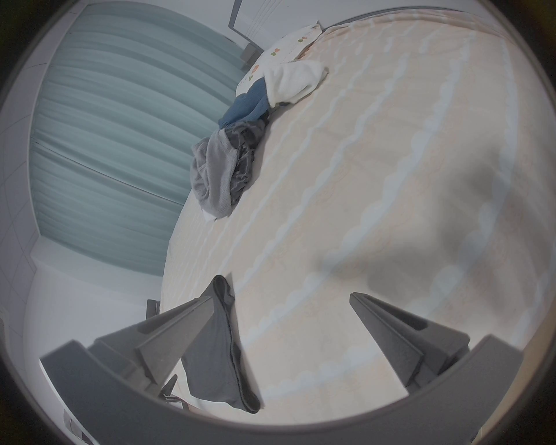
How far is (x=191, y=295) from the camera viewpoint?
0.392m

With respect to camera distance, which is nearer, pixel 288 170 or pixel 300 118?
pixel 288 170

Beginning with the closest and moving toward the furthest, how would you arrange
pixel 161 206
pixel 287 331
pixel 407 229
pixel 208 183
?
pixel 407 229 < pixel 287 331 < pixel 208 183 < pixel 161 206

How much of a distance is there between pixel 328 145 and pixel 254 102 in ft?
0.757

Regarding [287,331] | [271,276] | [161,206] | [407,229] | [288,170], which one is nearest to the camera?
[407,229]

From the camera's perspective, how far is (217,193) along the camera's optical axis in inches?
11.85

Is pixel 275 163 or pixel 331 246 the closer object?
pixel 331 246

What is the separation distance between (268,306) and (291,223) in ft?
0.353

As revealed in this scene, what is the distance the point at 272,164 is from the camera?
0.878 feet

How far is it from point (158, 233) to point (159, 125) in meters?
1.361

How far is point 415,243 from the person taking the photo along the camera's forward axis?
0.278 feet

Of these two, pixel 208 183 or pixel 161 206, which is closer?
pixel 208 183

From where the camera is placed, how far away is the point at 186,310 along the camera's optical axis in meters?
0.065

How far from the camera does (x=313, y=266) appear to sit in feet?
0.476

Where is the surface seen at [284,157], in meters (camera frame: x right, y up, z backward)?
(0.012, 0.111, -0.243)

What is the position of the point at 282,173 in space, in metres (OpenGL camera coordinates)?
(0.008, 0.078, -0.233)

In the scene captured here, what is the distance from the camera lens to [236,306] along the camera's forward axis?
21.6 centimetres

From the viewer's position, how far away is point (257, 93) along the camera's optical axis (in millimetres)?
262

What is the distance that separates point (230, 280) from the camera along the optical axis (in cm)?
25.2

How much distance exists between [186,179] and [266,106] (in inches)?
60.20

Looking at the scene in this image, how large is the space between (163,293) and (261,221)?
1216mm

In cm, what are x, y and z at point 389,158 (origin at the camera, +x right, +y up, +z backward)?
(10.5, 6.0, -11.4)

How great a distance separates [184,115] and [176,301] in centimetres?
148.5
